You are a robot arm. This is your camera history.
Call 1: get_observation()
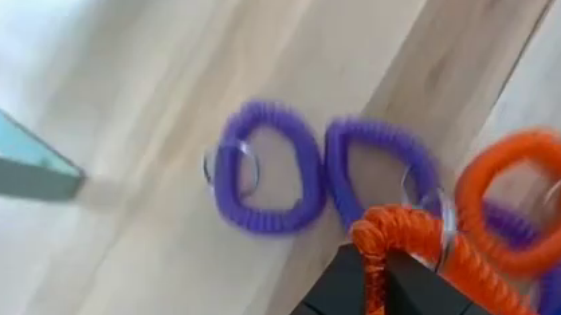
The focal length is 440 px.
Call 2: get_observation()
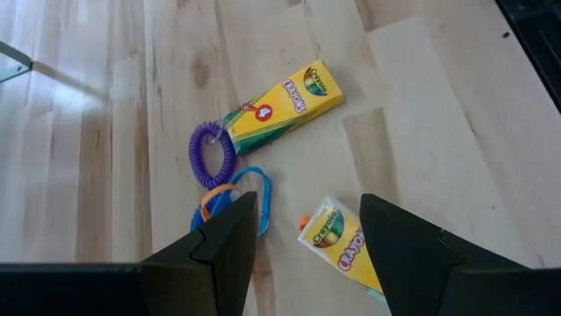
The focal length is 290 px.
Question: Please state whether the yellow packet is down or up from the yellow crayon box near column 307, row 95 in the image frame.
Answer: down

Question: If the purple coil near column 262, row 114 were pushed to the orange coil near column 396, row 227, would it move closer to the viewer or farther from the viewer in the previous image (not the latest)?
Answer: closer

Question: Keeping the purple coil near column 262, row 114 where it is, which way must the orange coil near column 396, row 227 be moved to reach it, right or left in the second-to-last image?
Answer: left

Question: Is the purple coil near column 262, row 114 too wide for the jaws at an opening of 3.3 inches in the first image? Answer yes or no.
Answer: no

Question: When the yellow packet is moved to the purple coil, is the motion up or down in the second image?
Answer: up

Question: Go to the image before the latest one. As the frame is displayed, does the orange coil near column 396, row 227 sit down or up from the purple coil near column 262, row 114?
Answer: down

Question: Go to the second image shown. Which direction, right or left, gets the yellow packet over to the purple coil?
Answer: left

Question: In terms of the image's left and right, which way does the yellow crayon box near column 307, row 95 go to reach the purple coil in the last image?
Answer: left

